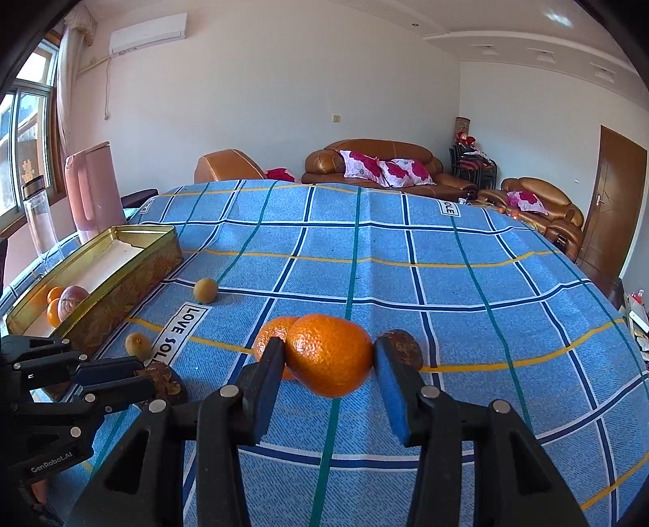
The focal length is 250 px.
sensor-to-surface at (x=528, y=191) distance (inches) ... 94.1
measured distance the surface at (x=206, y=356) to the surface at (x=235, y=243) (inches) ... 8.0
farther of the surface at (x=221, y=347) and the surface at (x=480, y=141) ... surface at (x=480, y=141)
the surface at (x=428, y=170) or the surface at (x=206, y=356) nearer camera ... surface at (x=206, y=356)
